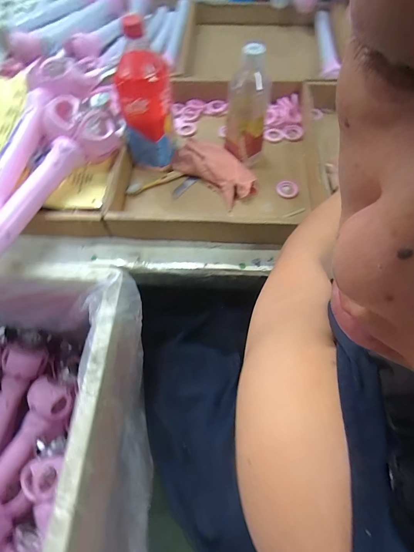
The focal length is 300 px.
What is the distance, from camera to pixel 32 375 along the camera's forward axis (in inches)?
26.10

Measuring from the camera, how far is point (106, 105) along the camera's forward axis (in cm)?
51.4

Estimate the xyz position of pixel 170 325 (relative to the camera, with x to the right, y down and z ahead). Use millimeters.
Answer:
(-67, 91, 557)

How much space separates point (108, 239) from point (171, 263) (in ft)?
0.38

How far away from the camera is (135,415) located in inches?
20.07

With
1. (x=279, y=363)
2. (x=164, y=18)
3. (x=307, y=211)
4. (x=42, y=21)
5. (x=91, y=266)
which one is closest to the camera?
(x=279, y=363)

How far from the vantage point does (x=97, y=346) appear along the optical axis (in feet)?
1.32

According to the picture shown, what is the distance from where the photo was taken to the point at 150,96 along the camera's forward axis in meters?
0.46

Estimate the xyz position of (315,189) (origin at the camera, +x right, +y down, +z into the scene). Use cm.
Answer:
(19.2, -15.2, 53.8)

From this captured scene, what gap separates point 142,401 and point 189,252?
0.27 meters

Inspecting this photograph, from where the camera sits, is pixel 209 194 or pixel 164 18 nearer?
pixel 209 194

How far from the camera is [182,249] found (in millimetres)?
500

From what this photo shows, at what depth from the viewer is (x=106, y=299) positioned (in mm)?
433

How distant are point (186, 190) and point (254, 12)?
622 mm

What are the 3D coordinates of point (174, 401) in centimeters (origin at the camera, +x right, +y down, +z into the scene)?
(-5.0, 19.5, 47.4)

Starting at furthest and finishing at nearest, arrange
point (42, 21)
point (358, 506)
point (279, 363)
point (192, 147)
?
point (42, 21), point (192, 147), point (279, 363), point (358, 506)

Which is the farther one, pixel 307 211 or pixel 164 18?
pixel 164 18

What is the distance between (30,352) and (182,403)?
1.251ft

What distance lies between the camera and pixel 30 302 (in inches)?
20.45

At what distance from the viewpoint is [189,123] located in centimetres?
65.2

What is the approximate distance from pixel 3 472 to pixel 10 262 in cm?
40.9

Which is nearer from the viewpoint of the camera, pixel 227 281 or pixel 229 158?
pixel 227 281

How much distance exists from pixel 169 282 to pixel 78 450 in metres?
0.26
